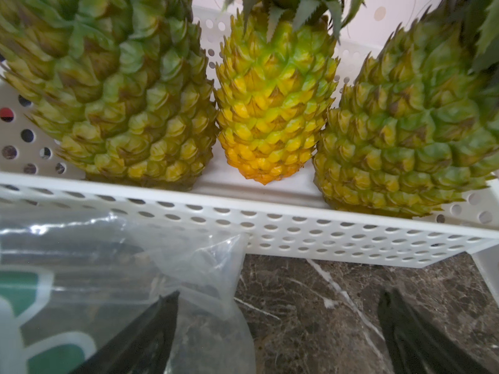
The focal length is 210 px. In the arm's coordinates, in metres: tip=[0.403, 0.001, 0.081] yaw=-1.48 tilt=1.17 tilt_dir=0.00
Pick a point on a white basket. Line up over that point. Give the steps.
White basket: pixel (282, 211)
Where the gripper would land: (260, 329)
Error right in the picture ≈ -0.002 m
Error up in the picture ≈ 0.037 m
Picture right, in the arm's axes = (cos(yaw), sin(yaw)) = (cos(-1.48), sin(-1.48)) = (0.091, -0.996)
Picture up, in the arm's axes = (-sin(yaw), cos(yaw)) = (0.996, 0.091)
Move = error right * picture right + error up * picture up = -0.002 * (0.091, -0.996) + 0.037 * (0.996, 0.091) = (0.037, 0.005) m
Goal = tip + move = (0.403, 0.001) + (0.037, 0.005) = (0.440, 0.006) m
Length of the move = sqrt(0.037^2 + 0.005^2) = 0.037 m
Lined up to begin with (within 0.02 m)? 0.037 >= 0.02, so no
